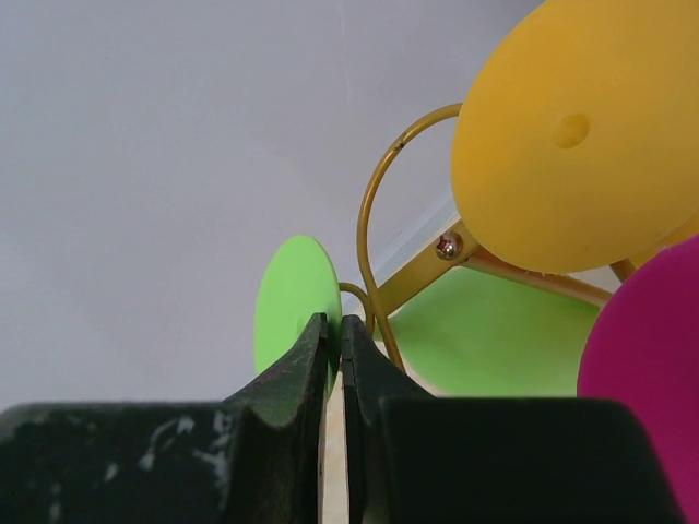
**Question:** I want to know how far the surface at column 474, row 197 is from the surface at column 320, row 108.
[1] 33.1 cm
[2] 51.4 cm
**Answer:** 1

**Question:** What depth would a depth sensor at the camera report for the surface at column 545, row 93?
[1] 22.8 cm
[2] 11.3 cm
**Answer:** 2

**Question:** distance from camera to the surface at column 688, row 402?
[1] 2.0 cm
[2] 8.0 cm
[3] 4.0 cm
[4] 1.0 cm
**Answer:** 2

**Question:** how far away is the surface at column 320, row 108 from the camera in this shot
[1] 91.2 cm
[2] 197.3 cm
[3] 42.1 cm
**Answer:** 3

